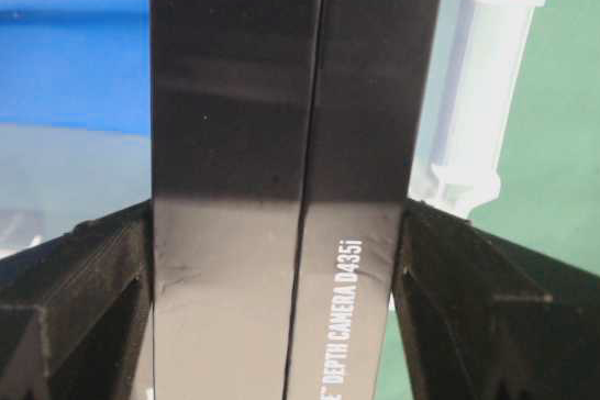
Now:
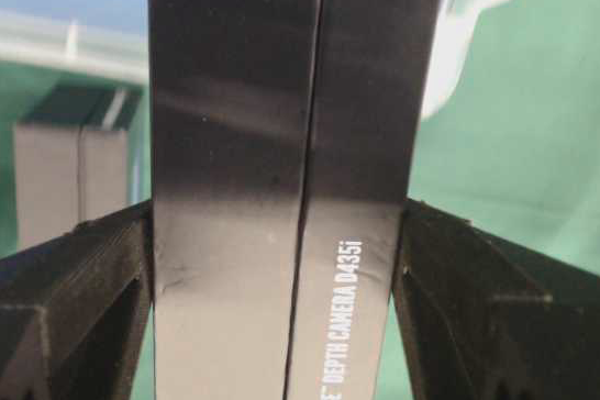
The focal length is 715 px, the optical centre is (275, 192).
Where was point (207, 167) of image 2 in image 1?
moved
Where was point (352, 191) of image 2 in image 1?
moved
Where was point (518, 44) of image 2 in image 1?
[531, 161]
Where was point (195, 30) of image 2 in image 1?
moved
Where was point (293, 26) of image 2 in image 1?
moved
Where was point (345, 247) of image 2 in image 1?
moved
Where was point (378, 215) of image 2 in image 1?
moved
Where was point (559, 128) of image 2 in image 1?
[580, 233]
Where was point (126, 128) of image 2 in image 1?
hidden
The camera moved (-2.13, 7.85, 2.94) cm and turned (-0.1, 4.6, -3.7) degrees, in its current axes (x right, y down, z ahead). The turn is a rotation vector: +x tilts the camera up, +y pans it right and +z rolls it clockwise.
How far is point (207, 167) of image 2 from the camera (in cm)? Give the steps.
In image 1: it moved, so can't triangulate
Depth ≈ 13.4 cm
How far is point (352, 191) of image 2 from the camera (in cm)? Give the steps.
In image 1: it moved, so can't triangulate
Depth ≈ 13.8 cm
